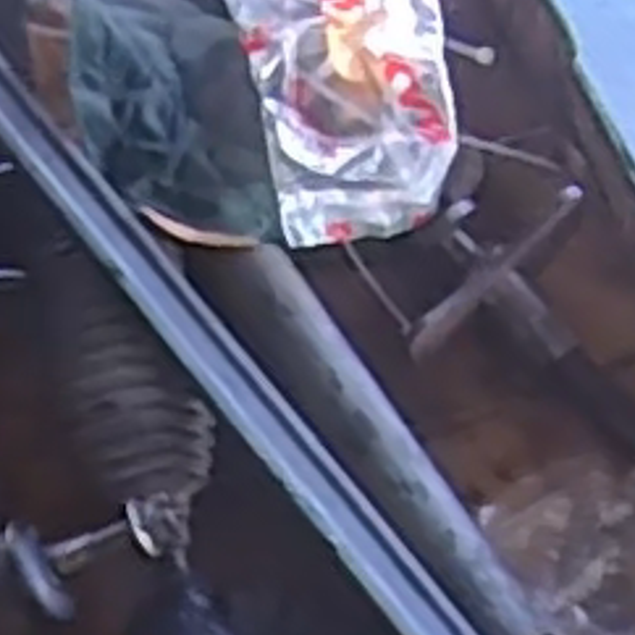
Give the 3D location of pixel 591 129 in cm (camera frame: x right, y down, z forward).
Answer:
(11.7, -8.1, 66.9)

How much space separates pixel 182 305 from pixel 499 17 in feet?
0.752

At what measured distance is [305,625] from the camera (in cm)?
59.9

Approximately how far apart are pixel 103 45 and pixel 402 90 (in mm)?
126

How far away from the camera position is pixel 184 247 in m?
0.618

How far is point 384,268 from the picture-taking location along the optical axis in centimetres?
67.0

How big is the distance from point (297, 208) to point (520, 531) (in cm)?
15.3

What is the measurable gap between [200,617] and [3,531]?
0.263 feet

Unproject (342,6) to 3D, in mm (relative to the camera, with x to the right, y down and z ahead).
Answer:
(10, -131, 645)

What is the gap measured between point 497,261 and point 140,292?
0.148 m

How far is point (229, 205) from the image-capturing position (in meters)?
0.626

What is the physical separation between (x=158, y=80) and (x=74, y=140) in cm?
4.8

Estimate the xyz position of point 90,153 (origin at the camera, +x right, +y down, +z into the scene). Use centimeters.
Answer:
(-9.3, -6.7, 61.7)

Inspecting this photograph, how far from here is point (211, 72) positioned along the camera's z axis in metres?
0.648

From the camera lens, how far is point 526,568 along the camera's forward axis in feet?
1.990

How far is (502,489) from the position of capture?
62.7 cm

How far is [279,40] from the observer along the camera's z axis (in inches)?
25.70

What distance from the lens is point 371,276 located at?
26.21 inches
